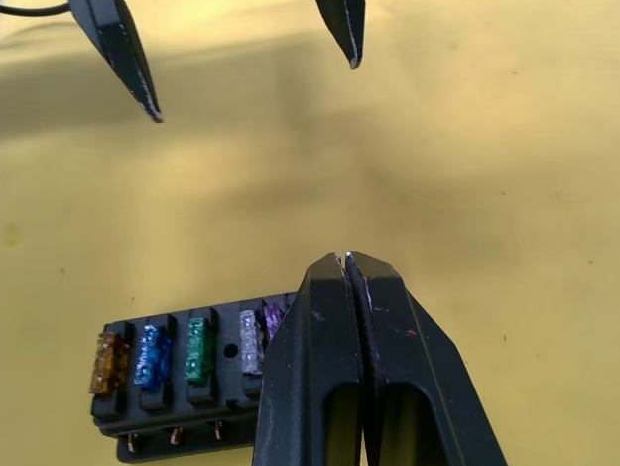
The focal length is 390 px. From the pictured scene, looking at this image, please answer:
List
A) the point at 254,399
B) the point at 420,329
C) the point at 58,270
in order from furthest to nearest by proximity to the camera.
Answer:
the point at 58,270 → the point at 254,399 → the point at 420,329

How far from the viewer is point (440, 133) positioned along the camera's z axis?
7.55 inches

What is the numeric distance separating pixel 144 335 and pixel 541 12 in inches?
11.03

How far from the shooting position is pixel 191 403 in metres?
0.12

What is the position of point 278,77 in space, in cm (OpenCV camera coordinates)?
(-1.9, -9.1, 22.6)

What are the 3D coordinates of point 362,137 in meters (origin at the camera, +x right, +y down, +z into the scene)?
(0.026, -0.048, 0.195)

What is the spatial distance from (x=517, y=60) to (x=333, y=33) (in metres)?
0.13

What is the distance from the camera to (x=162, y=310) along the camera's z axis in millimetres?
157

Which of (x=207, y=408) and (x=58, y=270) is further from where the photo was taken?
(x=58, y=270)

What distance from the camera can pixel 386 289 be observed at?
0.246 feet

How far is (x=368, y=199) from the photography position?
176mm

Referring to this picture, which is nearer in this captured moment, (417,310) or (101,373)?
(417,310)

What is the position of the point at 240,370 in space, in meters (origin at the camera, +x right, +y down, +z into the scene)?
(-0.021, 0.042, 0.119)

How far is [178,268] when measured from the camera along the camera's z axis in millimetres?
166

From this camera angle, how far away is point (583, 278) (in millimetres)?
146

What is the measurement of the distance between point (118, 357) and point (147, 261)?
0.06m

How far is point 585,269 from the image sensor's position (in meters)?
0.15

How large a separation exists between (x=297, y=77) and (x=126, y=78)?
0.399 feet

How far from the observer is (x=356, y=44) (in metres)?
0.13

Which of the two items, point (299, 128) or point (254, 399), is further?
point (299, 128)

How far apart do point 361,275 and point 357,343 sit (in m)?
0.02

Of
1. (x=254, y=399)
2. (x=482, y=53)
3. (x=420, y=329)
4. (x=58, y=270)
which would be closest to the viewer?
(x=420, y=329)

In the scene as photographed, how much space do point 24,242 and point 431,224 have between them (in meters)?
0.19
